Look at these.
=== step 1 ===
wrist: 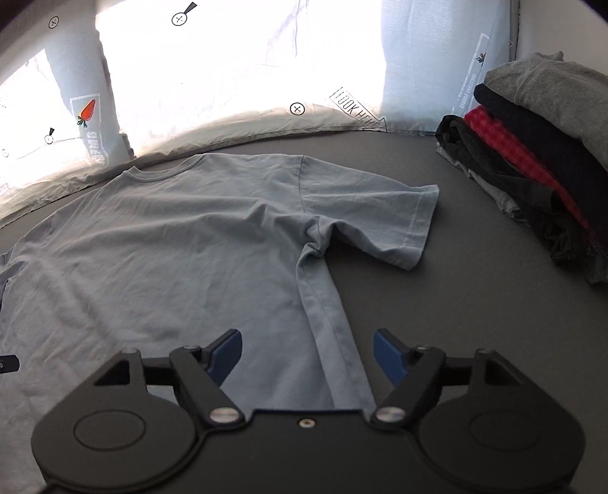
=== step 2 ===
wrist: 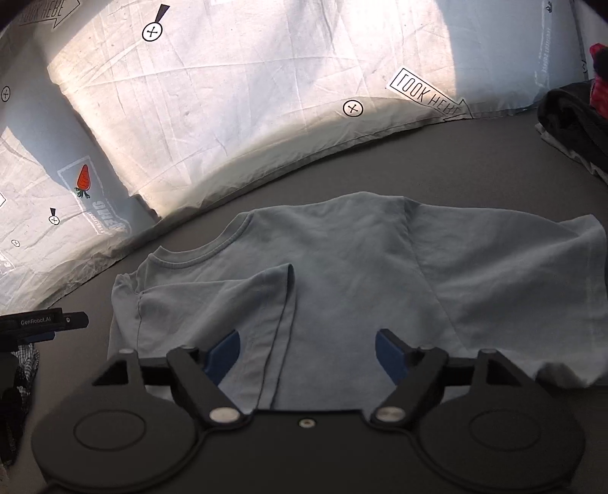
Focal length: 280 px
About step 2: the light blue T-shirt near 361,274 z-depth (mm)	239
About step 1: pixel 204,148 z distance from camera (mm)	498
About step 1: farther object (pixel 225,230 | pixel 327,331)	pixel 225,230
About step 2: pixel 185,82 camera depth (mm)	278
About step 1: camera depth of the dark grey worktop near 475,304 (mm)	236
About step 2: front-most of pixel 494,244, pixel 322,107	pixel 494,244
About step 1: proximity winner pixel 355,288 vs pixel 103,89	pixel 355,288
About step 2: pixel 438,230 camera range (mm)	238
